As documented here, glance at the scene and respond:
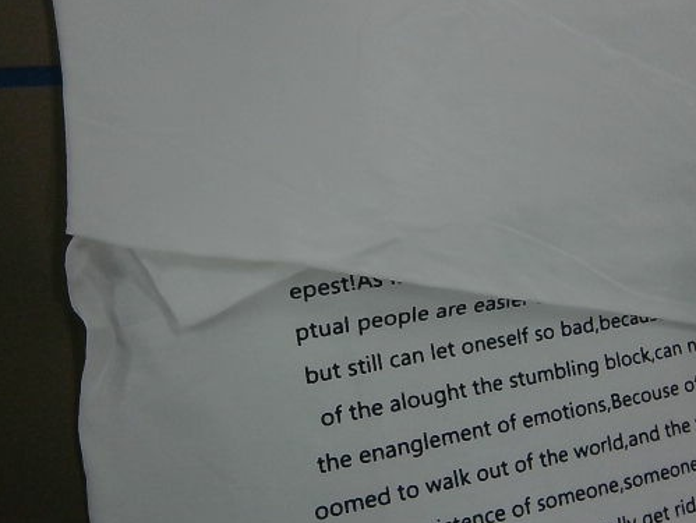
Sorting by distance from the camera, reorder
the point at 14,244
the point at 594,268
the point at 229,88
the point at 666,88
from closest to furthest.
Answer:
the point at 14,244, the point at 229,88, the point at 594,268, the point at 666,88

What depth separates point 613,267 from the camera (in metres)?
0.37

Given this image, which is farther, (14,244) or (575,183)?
(575,183)

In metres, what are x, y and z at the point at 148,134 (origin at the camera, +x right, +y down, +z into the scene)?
(-0.100, -0.064, 0.327)

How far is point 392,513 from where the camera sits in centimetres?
33.2

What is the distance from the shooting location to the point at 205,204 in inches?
12.95

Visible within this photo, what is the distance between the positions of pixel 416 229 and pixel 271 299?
0.09 m

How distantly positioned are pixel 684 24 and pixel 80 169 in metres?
0.37

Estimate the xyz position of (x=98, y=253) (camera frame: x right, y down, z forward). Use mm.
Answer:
(-120, -4, 314)

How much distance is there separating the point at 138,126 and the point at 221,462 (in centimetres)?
17.1

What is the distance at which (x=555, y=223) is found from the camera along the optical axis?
0.37 m

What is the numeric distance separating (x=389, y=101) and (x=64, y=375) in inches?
8.55

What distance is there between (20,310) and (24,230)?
0.124 feet

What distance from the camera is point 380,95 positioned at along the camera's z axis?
356 mm

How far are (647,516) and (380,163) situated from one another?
249 mm

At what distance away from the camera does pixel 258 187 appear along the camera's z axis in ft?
1.10

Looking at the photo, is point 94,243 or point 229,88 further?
point 229,88

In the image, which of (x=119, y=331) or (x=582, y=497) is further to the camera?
(x=582, y=497)

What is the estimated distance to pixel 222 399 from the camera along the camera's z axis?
1.044 ft

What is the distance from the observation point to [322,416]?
0.33m

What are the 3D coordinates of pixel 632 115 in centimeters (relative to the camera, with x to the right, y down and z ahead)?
(17.2, -8.9, 39.1)

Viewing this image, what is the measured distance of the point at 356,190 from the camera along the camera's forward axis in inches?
13.65

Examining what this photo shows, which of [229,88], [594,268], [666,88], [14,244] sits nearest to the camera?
[14,244]
